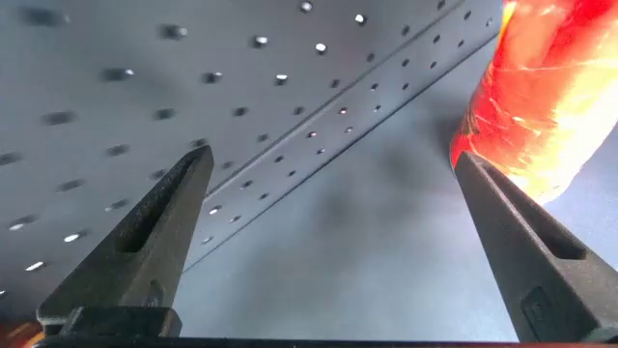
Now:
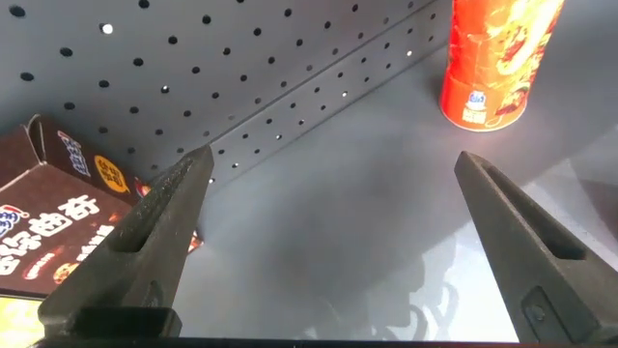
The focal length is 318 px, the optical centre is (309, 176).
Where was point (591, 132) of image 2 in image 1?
out of view
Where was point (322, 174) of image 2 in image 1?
[323, 254]
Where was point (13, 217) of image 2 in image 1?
out of view
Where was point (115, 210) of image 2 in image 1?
out of view
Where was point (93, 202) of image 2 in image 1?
out of view
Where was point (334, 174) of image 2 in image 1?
[340, 254]
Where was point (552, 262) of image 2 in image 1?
on the gripper
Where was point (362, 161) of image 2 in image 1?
[379, 234]
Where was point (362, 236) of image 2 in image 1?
out of view
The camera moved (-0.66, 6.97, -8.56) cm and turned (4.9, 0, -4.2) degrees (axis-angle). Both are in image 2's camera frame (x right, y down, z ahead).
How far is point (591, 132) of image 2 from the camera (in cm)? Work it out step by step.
Match in image 1: out of view, so can't triangulate
Depth ~ 24.4 cm
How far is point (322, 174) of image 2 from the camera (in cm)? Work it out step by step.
Match in image 1: (323, 254)
Lens distortion: small
Without the rotation = (323, 254) rotated by (-4.9, 0, 4.2) degrees = (316, 284)
Shift in y = 284 - 174 = 110 px
Pixels from centre = 284 - 176 = 108 px
Depth = (focal length * move down - pixels from centre * move ahead) / shift = (318 * 6.97 - 108 * (-8.56)) / 110 = (2216.46 - (-924.48)) / 110 = 3140.94 / 110 = 28.6 cm
